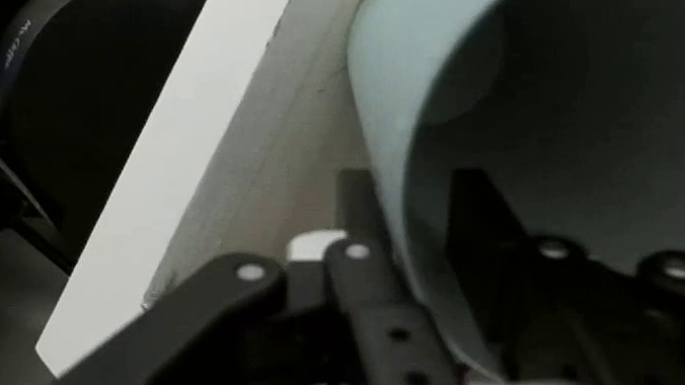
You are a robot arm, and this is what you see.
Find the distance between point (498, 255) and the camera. 0.139 m.
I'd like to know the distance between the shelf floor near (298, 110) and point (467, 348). 0.122 m.
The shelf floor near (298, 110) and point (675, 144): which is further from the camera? The shelf floor near (298, 110).
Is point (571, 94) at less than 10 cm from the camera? No.
